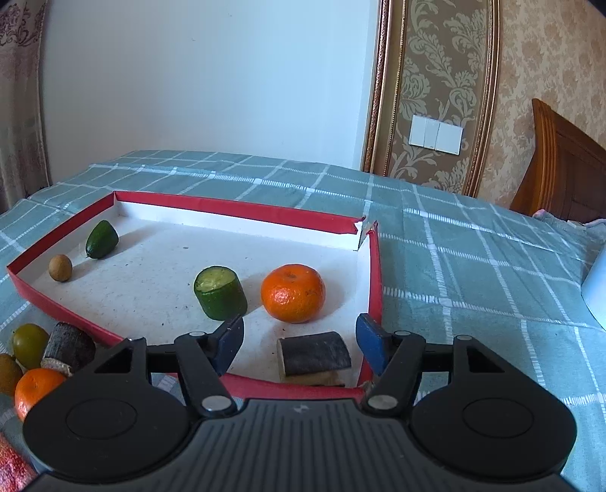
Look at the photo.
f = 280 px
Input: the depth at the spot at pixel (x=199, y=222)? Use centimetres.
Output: 29.5
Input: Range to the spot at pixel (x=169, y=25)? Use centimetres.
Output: 58.2
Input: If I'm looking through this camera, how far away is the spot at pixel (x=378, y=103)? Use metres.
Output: 0.651
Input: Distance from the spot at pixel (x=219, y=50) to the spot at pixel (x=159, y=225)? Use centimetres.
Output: 65.9
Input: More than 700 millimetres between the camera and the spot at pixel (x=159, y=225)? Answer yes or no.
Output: no
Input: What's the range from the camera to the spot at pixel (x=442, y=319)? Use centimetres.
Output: 20.9
